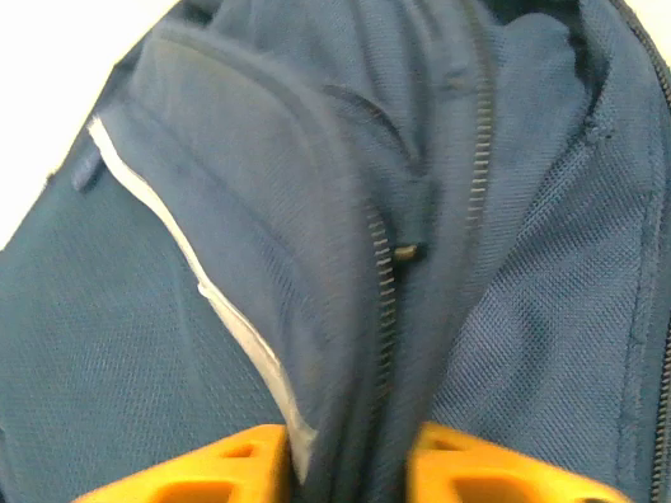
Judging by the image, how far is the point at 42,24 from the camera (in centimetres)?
56.0

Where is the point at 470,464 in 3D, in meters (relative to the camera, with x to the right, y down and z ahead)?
(0.020, 0.031, 0.072)

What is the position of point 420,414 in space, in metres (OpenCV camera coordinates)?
(0.013, 0.025, 0.074)

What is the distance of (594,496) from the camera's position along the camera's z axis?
63 millimetres

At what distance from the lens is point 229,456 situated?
0.077 metres

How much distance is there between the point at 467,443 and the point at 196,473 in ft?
0.139

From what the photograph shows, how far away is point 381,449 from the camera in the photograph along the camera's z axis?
2.94 inches

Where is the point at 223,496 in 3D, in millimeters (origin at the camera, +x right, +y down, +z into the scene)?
(-16, 36, 71)

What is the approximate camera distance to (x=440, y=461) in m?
0.073

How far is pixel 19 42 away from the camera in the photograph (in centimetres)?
53.5

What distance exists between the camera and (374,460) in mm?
74

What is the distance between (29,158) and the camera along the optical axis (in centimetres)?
52.1

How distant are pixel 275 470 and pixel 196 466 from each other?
12 millimetres

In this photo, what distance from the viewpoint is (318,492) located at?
7.3 cm

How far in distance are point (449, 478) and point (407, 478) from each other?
0.040 ft
